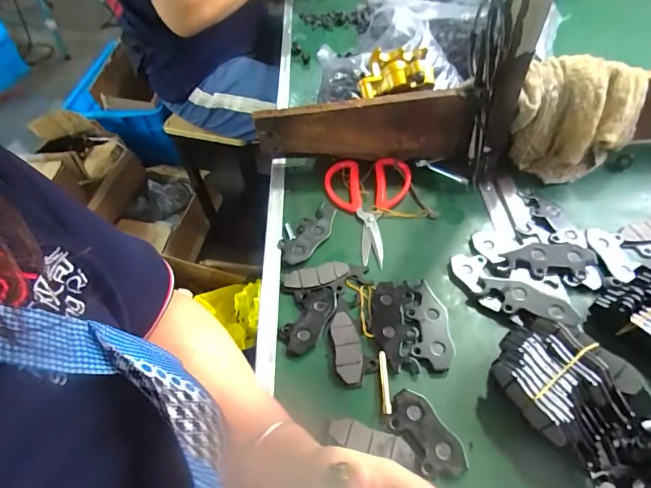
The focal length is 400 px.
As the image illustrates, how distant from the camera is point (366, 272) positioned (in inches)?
17.27

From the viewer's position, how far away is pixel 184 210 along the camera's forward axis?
4.736 feet

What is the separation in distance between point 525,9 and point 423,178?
0.711ft

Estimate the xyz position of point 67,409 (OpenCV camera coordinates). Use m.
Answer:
(-0.106, 0.068, 0.165)

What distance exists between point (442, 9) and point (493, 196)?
13.92 inches

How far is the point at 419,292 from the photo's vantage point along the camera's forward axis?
418 mm

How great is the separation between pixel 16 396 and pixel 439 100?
46.0cm

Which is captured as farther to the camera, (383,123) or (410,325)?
(383,123)

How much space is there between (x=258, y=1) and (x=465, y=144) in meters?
0.594

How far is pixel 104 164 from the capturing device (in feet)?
4.912

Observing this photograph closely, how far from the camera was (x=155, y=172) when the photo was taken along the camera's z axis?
4.892 ft

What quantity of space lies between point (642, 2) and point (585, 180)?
0.580m

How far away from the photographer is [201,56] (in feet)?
3.103

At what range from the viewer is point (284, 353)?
396mm

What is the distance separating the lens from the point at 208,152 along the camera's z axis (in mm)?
1491

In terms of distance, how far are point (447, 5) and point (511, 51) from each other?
32.3 cm

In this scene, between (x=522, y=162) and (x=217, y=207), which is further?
(x=217, y=207)

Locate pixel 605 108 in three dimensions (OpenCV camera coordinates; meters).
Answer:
(0.318, -0.154, 0.453)

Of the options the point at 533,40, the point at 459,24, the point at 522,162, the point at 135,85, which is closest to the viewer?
the point at 533,40

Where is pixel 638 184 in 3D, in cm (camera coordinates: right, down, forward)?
(38.2, -7.2, 48.8)

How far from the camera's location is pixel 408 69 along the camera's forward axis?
19.31 inches

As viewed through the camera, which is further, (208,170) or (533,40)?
(208,170)

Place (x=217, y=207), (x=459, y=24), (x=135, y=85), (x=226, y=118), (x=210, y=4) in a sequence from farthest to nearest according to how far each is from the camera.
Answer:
(x=135, y=85) > (x=217, y=207) > (x=226, y=118) > (x=210, y=4) > (x=459, y=24)
